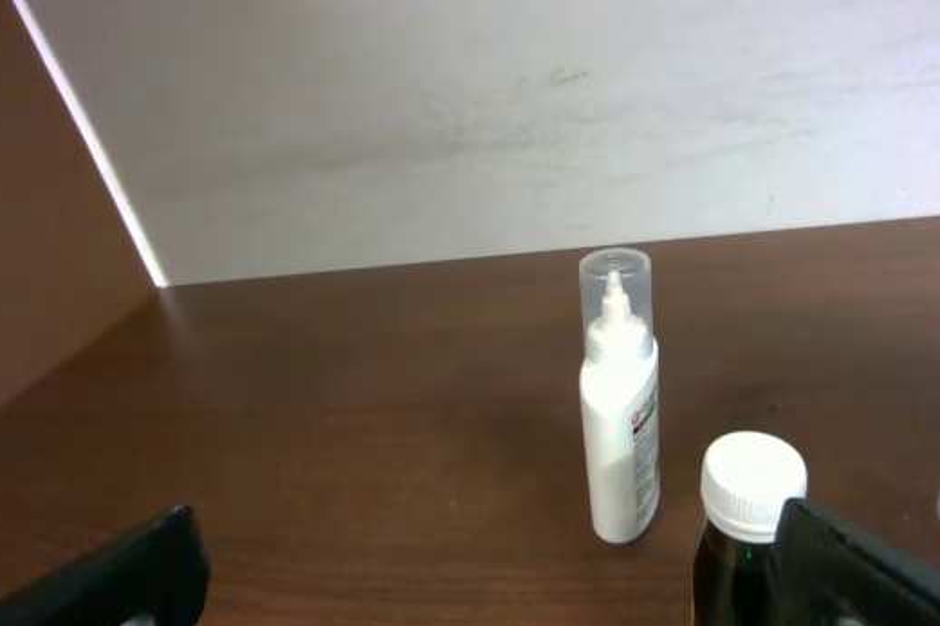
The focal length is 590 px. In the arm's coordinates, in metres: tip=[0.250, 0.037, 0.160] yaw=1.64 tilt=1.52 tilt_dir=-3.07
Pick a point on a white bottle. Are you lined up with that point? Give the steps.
White bottle: at (619, 424)
Going straight down, the gripper lands: below the picture
Offset right in the picture ≈ 0.041 m
Offset up in the picture ≈ 0.132 m
Picture right, in the arm's axes = (cos(yaw), sin(yaw)) = (cos(1.64), sin(1.64)) = (-0.069, 0.998)
Picture up, in the arm's axes = (-sin(yaw), cos(yaw)) = (-0.998, -0.069)
Move = offset right × picture right + offset up × picture up = 0.041 × (-0.069, 0.998) + 0.132 × (-0.998, -0.069) = (-0.135, 0.032) m
New position = tip + move = (0.250, 0.037) + (-0.135, 0.032) = (0.115, 0.069) m
Length of the move = √((-0.135)² + 0.032²) = 0.139 m
Lined up (within 0.02 m)? 0.139 ≥ 0.02, so no
